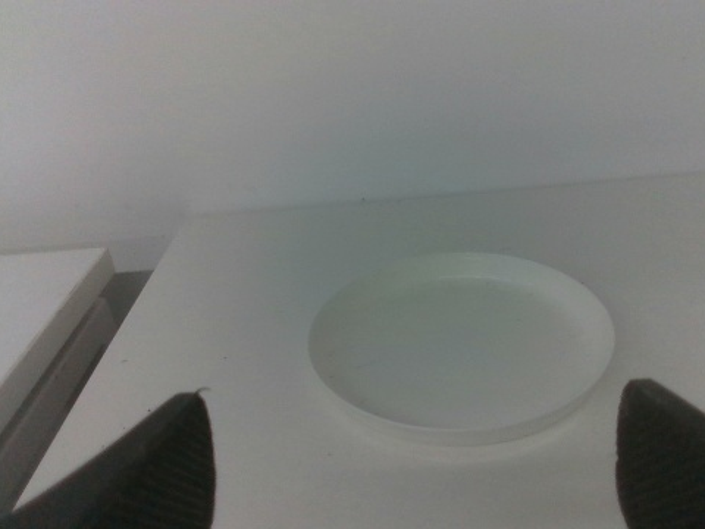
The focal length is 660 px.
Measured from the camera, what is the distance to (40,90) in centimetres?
59.7

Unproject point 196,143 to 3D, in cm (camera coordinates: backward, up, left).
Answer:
(-61.5, 11.0, 14.1)

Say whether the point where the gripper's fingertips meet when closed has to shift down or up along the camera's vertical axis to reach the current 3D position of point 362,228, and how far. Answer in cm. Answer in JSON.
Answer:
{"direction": "up", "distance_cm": 6.1}

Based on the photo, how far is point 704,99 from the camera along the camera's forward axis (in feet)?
1.89

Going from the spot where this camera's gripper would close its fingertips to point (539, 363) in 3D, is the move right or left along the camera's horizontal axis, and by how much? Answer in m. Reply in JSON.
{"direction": "right", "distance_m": 0.097}

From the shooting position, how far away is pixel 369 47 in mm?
566

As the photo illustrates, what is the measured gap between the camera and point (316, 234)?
22.87 inches

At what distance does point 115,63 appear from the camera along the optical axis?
58.3 centimetres

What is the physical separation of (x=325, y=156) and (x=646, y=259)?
0.29 metres

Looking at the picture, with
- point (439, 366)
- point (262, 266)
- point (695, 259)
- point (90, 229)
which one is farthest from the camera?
point (90, 229)

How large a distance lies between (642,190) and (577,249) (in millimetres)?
126

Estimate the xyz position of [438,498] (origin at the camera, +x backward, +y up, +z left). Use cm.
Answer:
(-30.9, -11.0, -4.0)

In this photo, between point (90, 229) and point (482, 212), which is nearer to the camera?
point (482, 212)

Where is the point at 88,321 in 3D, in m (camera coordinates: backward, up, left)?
(-0.535, -0.044, 0.204)

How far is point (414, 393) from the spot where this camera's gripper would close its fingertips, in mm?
262

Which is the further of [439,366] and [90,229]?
[90,229]

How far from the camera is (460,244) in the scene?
53.3 centimetres

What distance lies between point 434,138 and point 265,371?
291 mm

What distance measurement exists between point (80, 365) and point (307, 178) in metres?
0.25

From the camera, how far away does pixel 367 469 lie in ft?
1.09

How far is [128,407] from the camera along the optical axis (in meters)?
0.40

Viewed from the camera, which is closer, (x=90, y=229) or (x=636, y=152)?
(x=636, y=152)

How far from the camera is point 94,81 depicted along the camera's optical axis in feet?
1.94

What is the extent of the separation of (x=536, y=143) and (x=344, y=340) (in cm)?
29.4

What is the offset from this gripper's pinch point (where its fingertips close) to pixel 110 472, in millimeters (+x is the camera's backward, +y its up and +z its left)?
(28, 2, 44)

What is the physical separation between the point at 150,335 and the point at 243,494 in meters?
0.18

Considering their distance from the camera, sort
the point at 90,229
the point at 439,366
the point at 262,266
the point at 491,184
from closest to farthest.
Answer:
1. the point at 439,366
2. the point at 262,266
3. the point at 491,184
4. the point at 90,229
